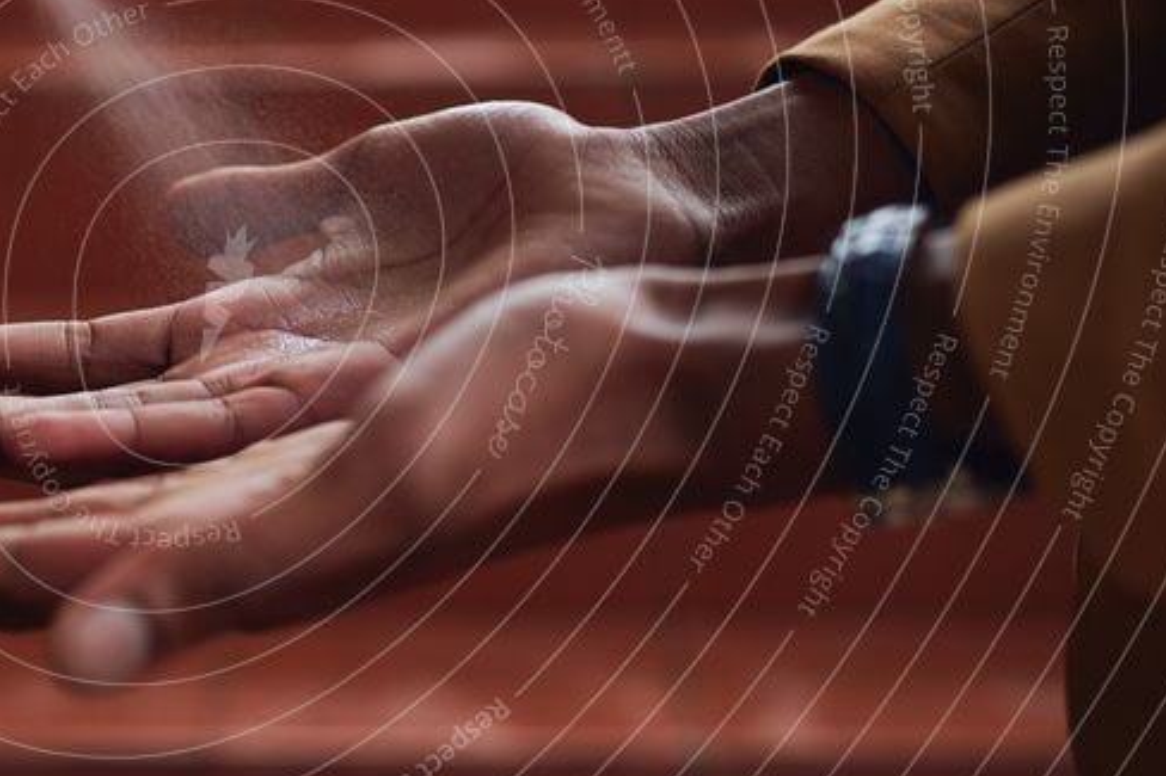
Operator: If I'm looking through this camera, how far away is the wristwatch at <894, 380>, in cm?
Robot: Around 64.1 centimeters.
